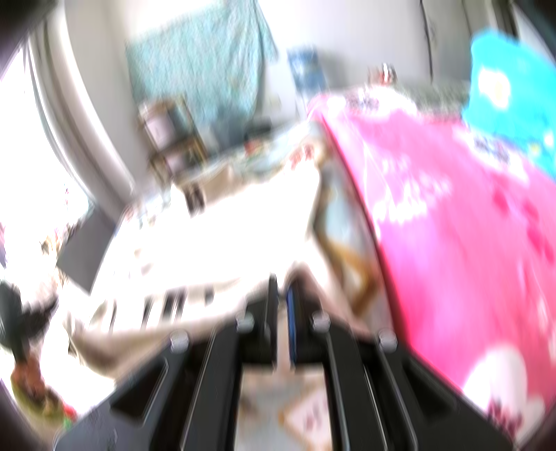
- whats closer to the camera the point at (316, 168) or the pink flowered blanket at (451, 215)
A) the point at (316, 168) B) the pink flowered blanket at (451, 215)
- B
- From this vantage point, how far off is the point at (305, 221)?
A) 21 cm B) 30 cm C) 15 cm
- B
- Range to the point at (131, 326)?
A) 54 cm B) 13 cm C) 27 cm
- C
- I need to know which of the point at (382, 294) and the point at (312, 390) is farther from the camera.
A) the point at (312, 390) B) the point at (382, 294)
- B
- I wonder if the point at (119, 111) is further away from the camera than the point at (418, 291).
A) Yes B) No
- A
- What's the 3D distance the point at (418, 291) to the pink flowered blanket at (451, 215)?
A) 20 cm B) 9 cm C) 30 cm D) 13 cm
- D
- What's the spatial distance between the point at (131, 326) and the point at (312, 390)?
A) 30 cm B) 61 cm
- A
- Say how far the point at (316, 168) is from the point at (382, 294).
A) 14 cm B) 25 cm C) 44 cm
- B
